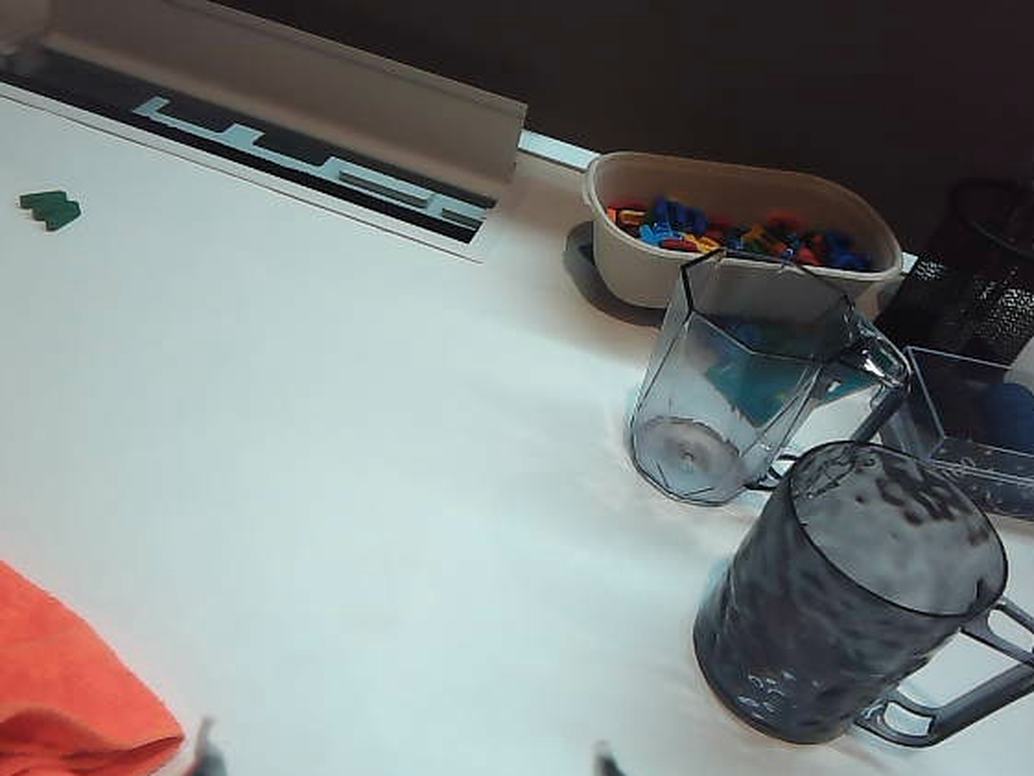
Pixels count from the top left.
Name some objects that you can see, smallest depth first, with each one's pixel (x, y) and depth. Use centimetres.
1. clear plastic pitcher: [745, 351]; 34.3 cm
2. beige plastic container: [638, 273]; 47.3 cm
3. small green block: [61, 216]; 48.2 cm
4. small green block: [43, 199]; 48.5 cm
5. dark blue object: [835, 242]; 52.5 cm
6. dark blue object: [695, 220]; 52.8 cm

